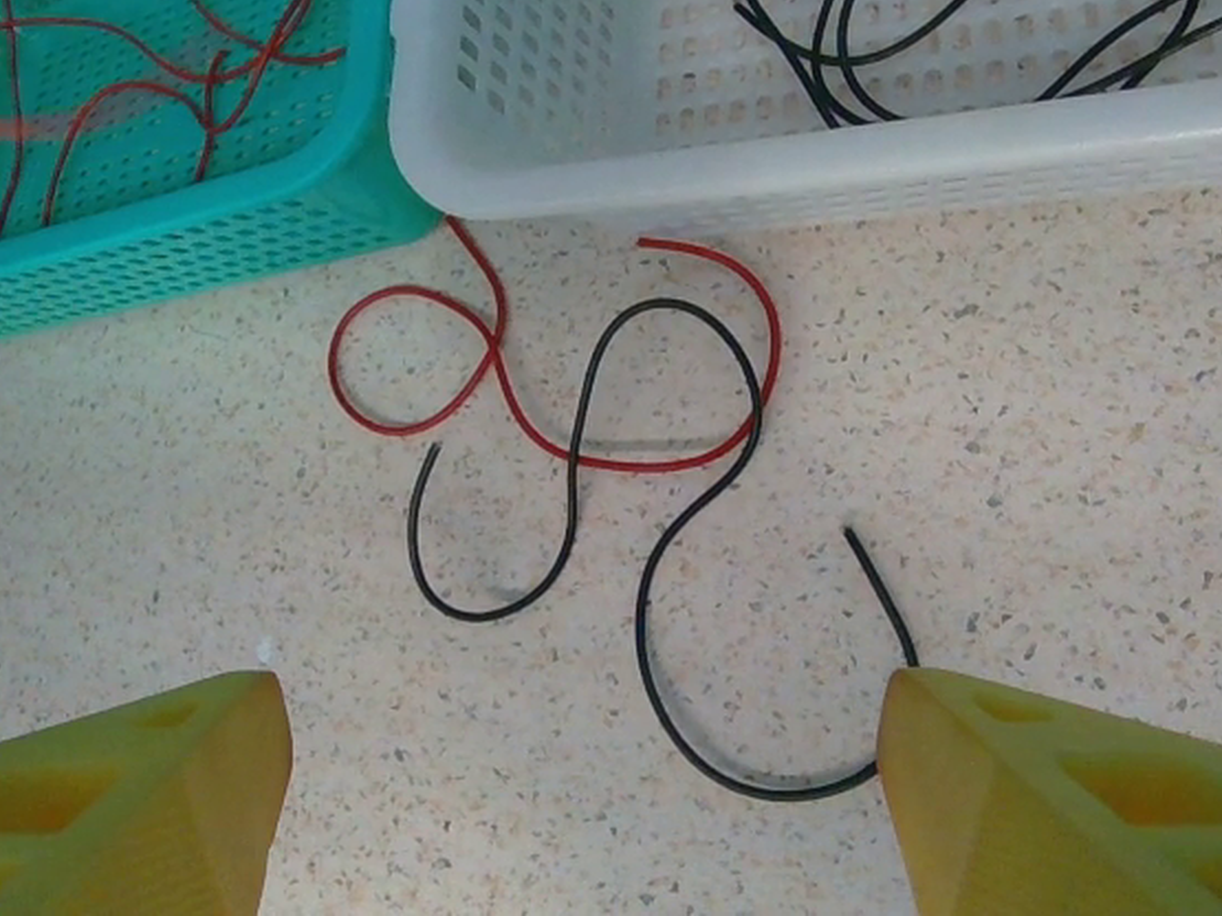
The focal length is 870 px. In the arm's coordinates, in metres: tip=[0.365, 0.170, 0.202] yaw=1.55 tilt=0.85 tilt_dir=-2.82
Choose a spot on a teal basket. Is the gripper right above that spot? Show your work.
Teal basket: pixel (304, 188)
Spot straight below the gripper: (803, 698)
Gap right in the image: about -0.114 m
Gap up in the image: about 0.142 m
Image right, in the arm's axes = (cos(yaw), sin(yaw)) = (cos(1.55), sin(1.55)) = (0.021, 1.000)
Image up, in the arm's axes = (-sin(yaw), cos(yaw)) = (-1.000, 0.021)
Move = gap right * image right + gap up * image up = -0.114 * (0.021, 1.000) + 0.142 * (-1.000, 0.021) = (-0.144, -0.111) m
New position = tip + move = (0.365, 0.170) + (-0.144, -0.111) = (0.221, 0.059) m
Distance to move = sqrt((-0.144)^2 + (-0.111)^2) = 0.182 m
Lined up (within 0.02 m)? 0.182 >= 0.02, so no
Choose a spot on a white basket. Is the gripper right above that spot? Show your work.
White basket: pixel (582, 73)
Spot straight below the gripper: (803, 698)
Gap right in the image: about -0.050 m
Gap up in the image: about 0.210 m
Image right, in the arm's axes = (cos(yaw), sin(yaw)) = (cos(1.55), sin(1.55)) = (0.021, 1.000)
Image up, in the arm's axes = (-sin(yaw), cos(yaw)) = (-1.000, 0.021)
Move = gap right * image right + gap up * image up = -0.050 * (0.021, 1.000) + 0.210 * (-1.000, 0.021) = (-0.211, -0.046) m
New position = tip + move = (0.365, 0.170) + (-0.211, -0.046) = (0.154, 0.124) m
Distance to move = sqrt((-0.211)^2 + (-0.046)^2) = 0.216 m
Lined up (within 0.02 m)? 0.216 >= 0.02, so no
